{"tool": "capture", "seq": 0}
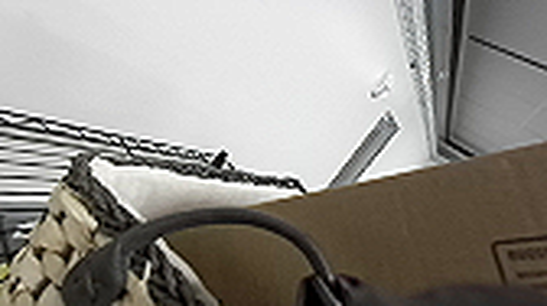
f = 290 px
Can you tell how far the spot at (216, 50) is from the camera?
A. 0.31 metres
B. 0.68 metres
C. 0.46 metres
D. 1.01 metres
B.
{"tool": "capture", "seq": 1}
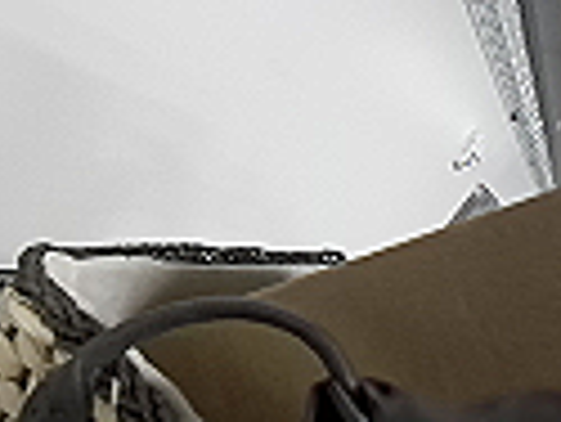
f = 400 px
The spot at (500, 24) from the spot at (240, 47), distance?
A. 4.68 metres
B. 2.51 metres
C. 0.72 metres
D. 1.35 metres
C.
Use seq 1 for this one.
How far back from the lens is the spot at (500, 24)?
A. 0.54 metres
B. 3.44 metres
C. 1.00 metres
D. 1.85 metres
C.
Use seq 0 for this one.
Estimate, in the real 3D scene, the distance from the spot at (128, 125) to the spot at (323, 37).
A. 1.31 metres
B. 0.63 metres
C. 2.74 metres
B.
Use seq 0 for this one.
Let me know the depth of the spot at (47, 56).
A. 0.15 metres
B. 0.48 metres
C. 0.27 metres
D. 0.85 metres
B.
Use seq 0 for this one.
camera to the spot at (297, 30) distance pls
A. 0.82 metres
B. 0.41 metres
A.
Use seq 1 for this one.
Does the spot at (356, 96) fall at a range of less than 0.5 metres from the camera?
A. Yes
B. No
B.
